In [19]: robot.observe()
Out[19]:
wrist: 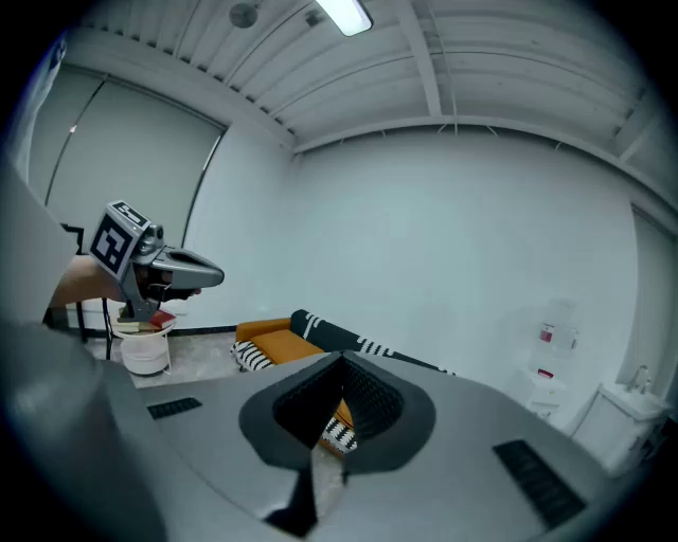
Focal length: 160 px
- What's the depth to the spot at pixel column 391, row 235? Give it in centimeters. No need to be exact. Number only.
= 125
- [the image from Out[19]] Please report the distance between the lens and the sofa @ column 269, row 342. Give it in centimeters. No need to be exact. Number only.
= 112
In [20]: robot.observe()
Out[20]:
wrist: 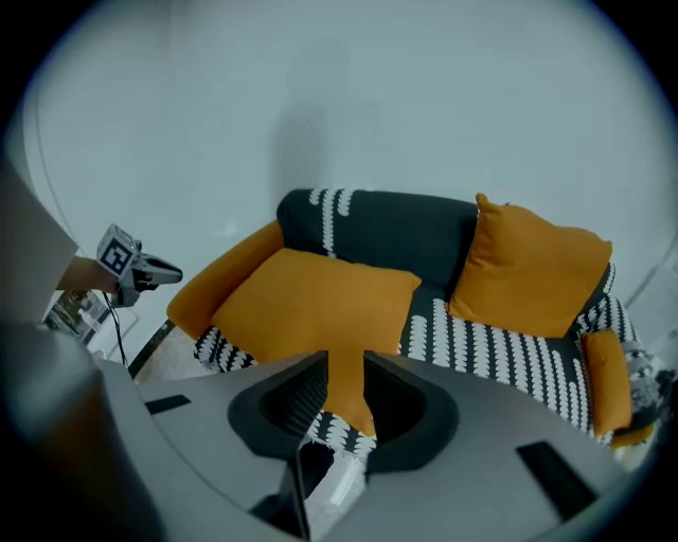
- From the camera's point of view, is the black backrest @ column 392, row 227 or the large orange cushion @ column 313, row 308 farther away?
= black backrest
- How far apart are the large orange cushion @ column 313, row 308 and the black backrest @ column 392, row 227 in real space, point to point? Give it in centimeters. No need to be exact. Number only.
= 36
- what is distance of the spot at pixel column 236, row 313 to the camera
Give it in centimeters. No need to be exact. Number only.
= 38
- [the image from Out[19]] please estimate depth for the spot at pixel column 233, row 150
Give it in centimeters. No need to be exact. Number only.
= 140
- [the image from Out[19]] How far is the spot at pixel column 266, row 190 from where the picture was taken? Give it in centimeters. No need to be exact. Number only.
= 185
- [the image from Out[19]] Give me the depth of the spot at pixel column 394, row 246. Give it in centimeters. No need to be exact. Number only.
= 122
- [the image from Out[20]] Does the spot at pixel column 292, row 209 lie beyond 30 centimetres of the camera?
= Yep
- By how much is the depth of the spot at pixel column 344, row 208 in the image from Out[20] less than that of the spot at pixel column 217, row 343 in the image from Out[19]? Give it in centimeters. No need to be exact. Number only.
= 90
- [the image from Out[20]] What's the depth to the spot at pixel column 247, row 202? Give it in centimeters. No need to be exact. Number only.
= 79
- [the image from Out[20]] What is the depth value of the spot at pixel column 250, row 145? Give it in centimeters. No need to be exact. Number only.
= 58
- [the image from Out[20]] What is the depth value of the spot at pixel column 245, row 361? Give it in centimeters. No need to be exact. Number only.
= 36
